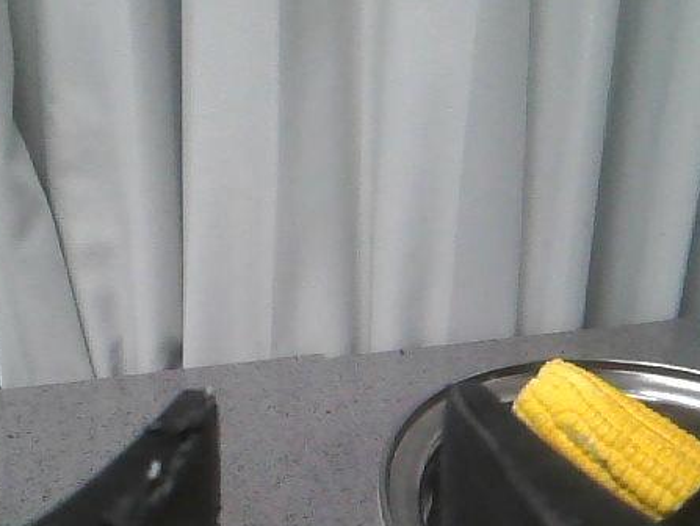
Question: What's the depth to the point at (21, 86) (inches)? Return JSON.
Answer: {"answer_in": 23.8}

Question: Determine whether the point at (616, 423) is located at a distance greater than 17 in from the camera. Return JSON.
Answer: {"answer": false}

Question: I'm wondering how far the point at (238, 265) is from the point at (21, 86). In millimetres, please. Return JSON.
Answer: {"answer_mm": 225}

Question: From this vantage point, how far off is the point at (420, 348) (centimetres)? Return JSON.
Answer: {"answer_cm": 75.1}

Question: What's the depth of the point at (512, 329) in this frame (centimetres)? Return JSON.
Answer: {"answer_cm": 78.2}

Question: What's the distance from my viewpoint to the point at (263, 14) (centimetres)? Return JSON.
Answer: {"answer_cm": 59.2}

